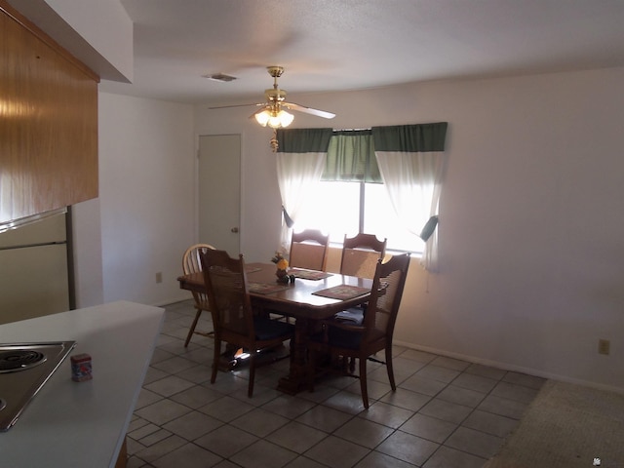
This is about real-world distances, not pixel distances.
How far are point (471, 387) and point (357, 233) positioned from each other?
1.81m

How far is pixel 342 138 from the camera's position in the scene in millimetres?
4871

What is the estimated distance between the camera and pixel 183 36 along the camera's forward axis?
3.03 meters

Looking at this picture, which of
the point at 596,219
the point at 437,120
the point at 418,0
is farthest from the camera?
the point at 437,120

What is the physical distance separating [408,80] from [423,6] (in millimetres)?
1897

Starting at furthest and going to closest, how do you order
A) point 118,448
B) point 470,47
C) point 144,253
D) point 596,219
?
point 144,253 → point 596,219 → point 470,47 → point 118,448

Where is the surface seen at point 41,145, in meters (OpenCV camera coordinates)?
(-0.84, -0.27, 1.55)

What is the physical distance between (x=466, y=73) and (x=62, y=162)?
10.2 ft

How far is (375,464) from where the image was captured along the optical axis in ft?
8.82

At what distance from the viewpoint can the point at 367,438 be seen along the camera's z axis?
297 centimetres

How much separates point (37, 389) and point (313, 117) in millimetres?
3918

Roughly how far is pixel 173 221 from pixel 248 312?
2.88 metres

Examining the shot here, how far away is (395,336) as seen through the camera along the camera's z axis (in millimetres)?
4688

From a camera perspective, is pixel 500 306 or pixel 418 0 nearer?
pixel 418 0

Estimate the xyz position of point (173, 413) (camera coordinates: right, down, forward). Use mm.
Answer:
(-901, 1166, 3234)

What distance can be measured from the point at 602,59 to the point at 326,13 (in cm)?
205

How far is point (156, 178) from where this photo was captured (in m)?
5.68

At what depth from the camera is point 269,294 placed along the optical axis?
3.46 metres

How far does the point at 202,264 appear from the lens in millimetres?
3537

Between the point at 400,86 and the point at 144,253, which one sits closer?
the point at 400,86

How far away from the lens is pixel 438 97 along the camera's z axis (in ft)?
14.1

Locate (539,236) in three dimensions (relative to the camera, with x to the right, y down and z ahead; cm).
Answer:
(178, 2, 389)

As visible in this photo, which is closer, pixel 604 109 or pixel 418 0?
pixel 418 0
